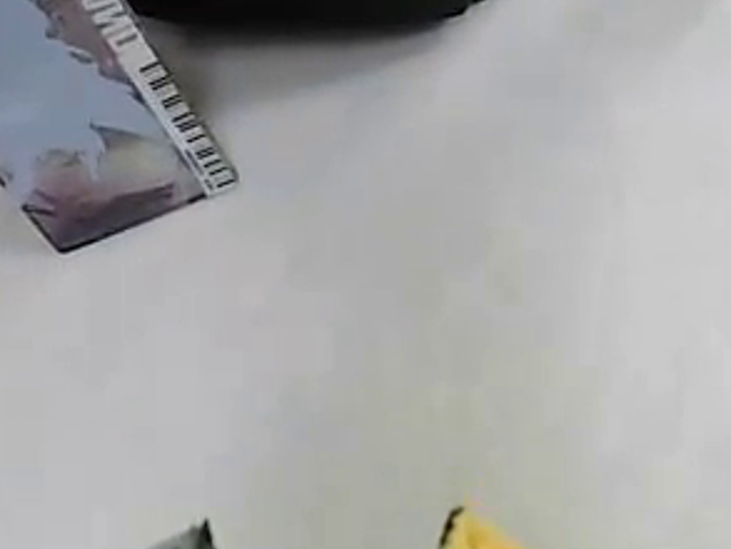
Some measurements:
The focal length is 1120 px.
| the printed card seen at (x=46, y=26) depth from viewpoint | 248 millimeters |
| camera depth of the spot at pixel (x=285, y=275) | 250 millimeters |
| point-to-point distance the spot at pixel (x=607, y=480)–the spot at pixel (x=285, y=275) | 87 millimeters |
| range the printed card seen at (x=46, y=26) to the spot at pixel (x=412, y=250) | 95 millimeters |
| farther of the spot at pixel (x=412, y=250) and the spot at pixel (x=607, y=480) | the spot at pixel (x=412, y=250) |
